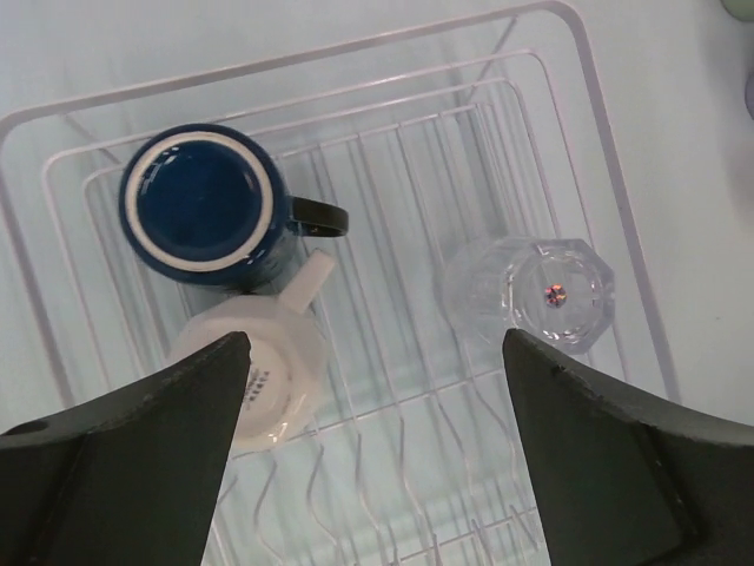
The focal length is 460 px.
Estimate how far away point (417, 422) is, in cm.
35.0
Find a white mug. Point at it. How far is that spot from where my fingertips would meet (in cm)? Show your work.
Where the fingertips would meet: at (375, 341), depth ≈ 14.9 cm
White mug: at (289, 347), depth ≈ 20.5 cm
Ahead = object depth − fingertip depth = 20.5 − 14.9 = 5.6 cm
Right of the fingertips ≈ -3.9 cm
Down from the fingertips ≈ 0.9 cm
Total distance = √(ahead² + right² + down²) = √(5.6² + (-3.9)² + 0.9²) = 6.9 cm
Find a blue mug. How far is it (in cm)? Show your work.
Pixel: (210, 217)
Edge pixels: (175, 280), (268, 156)
Size in pixels = √((268 − 175)² + (280 − 156)²) = 155 px
Physical size ≈ 7.7 cm
Distance from the camera = focal length × physical size ÷ size in pixels = 460 × 7.7 ÷ 155 = 22.9 cm
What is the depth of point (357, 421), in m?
0.342
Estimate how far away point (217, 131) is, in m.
0.230
